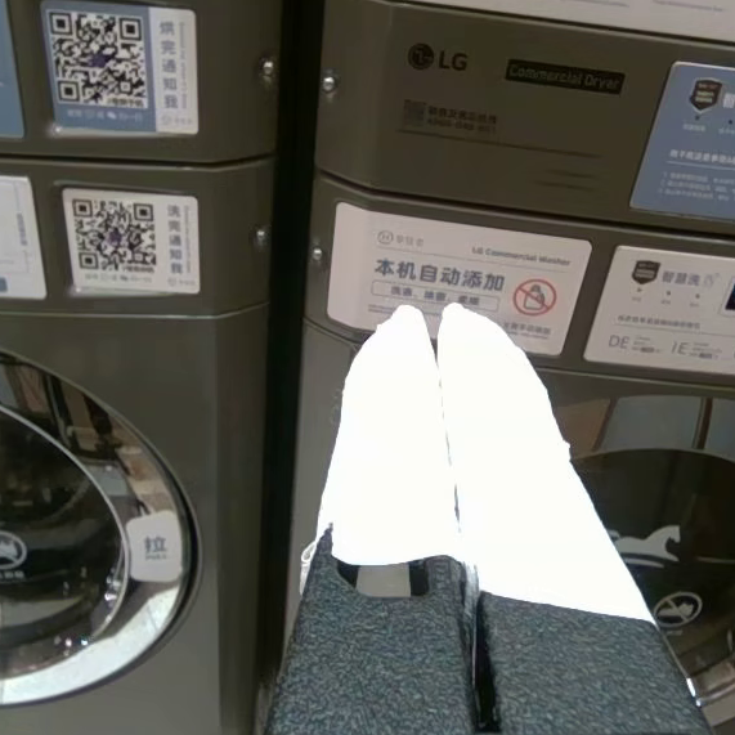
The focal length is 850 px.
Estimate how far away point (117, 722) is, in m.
1.035
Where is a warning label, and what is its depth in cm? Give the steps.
Pixel: (458, 276)
Edges: (327, 262), (577, 302)
Size in pixels = √((577 - 327)² + (302 - 262)²) = 253 px
Physical size ≈ 19.5 cm
Distance = focal length × physical size / size in pixels = 850 × 19.5 / 253 = 65.5 cm
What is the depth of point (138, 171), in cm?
61.3
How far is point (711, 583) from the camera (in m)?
0.882
